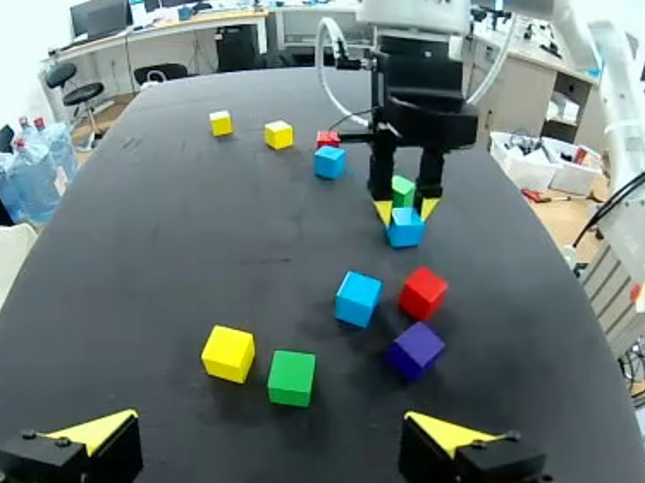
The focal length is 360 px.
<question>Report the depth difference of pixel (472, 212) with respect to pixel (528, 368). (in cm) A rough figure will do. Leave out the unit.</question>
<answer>16</answer>
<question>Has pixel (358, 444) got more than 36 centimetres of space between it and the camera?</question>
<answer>No.</answer>
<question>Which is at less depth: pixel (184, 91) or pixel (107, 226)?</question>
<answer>pixel (107, 226)</answer>
